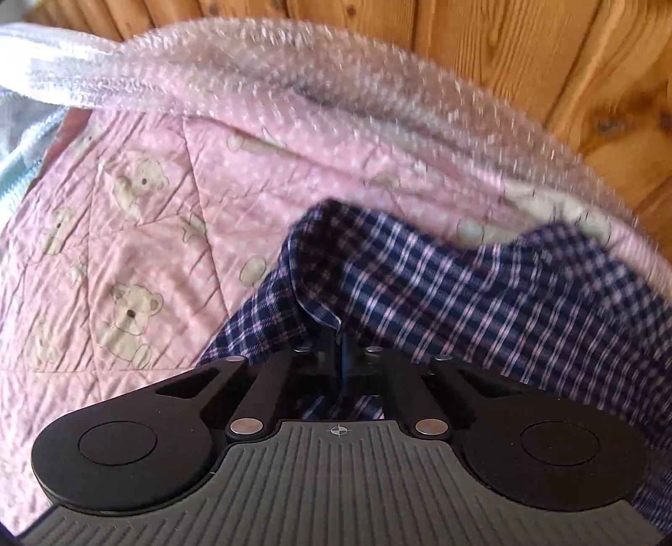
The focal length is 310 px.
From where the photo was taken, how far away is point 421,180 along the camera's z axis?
185 millimetres

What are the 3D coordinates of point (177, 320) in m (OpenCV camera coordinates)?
(-0.110, 0.033, 0.189)

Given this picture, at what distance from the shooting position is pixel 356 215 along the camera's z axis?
18.9 cm

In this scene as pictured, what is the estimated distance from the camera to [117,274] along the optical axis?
205mm

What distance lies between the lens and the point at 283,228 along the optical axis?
0.205 metres

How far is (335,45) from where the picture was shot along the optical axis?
15.5 cm

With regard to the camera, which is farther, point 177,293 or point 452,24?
point 177,293

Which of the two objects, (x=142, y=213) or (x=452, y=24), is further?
(x=142, y=213)

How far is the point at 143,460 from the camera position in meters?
0.041

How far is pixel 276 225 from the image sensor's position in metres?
0.206

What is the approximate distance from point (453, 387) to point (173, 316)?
0.185m

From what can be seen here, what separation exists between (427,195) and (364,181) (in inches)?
1.59

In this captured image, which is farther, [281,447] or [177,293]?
[177,293]

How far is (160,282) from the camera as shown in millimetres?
199

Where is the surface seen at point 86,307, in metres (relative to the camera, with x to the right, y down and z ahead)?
(-0.214, 0.030, 0.198)

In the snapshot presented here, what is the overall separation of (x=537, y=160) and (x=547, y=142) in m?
0.014

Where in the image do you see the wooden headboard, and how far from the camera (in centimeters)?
(546, 63), 10.8 centimeters

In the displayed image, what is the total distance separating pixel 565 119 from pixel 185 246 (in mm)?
261
